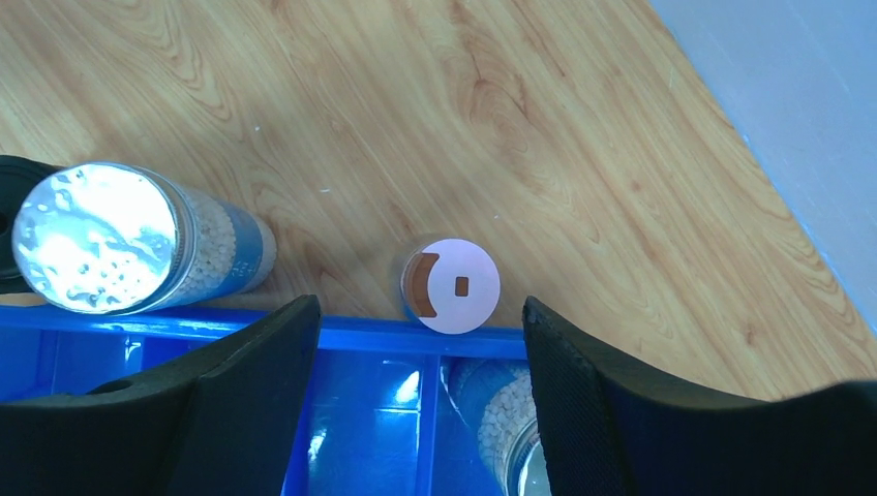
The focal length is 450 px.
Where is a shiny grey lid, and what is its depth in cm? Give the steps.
Location: (95, 238)
Edge pixels: (77, 167), (112, 311)
Apparent size = √((112 - 77)² + (311 - 167)²) = 148 px
Real size ≈ 5.4 cm
Depth = focal length × real size / apparent size = 450 × 5.4 / 148 = 16.4 cm
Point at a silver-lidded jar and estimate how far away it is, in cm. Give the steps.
Location: (132, 245)
Edge pixels: (144, 169), (144, 310)
Apparent size = 310 - 169 = 141 px
Real size ≈ 5.3 cm
Depth = focal length × real size / apparent size = 450 × 5.3 / 141 = 16.9 cm
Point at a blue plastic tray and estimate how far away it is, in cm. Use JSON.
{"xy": [385, 443], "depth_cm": 31.1}
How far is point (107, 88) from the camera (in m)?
0.30
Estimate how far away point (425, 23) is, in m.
0.33
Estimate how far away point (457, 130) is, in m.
0.33
